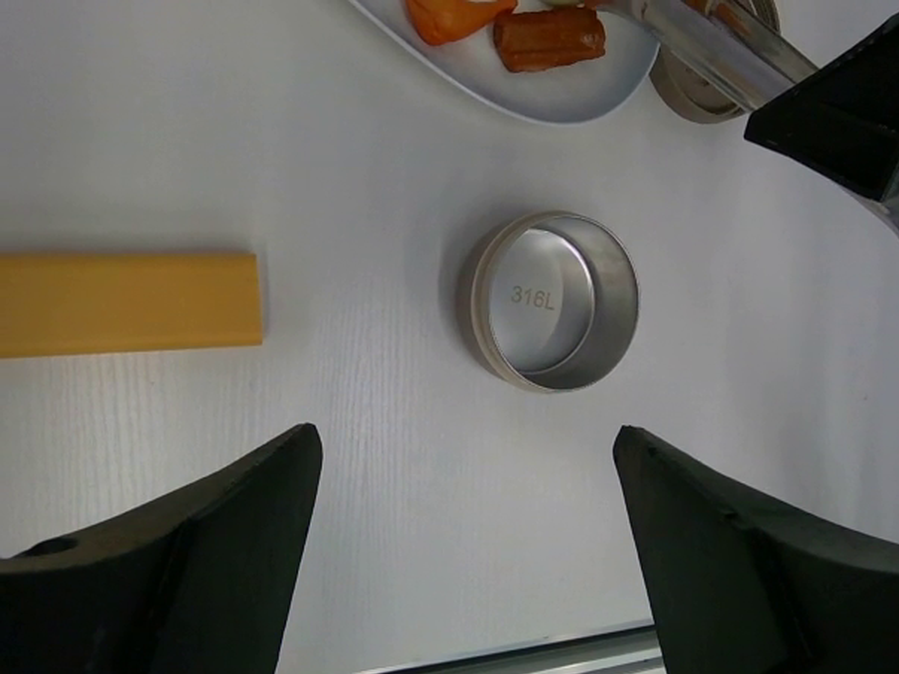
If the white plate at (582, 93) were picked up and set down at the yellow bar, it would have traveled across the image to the left.
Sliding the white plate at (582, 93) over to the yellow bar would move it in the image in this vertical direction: down.
